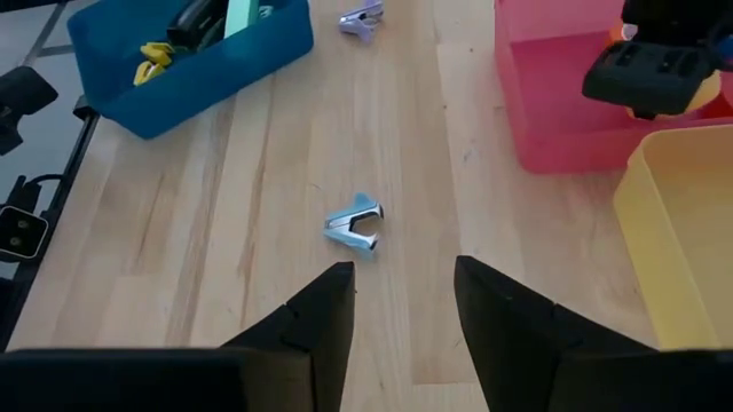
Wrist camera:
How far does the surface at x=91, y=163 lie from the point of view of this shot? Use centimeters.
42.8

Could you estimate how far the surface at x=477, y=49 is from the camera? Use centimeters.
40.9

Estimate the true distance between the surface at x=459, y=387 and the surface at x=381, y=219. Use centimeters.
14.9

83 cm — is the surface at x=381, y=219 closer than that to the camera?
Yep.

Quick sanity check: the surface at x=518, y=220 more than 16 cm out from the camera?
Yep.

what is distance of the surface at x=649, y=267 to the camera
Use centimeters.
26.2

